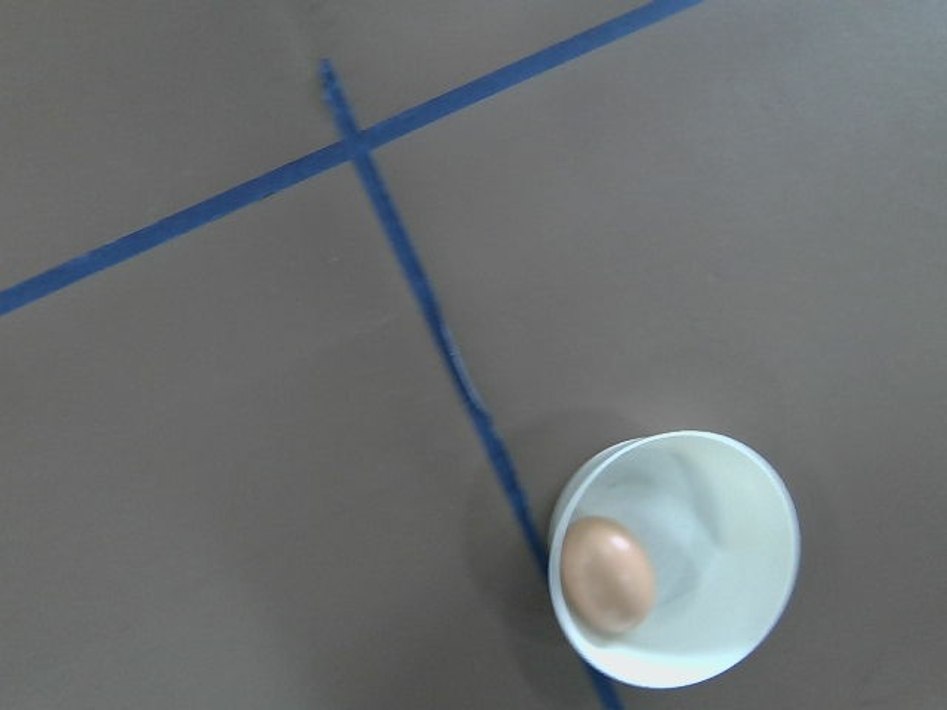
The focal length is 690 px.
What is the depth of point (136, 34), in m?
0.296
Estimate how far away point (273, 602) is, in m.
0.325
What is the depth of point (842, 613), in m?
0.380
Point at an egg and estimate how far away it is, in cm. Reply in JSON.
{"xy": [607, 570], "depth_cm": 33.0}
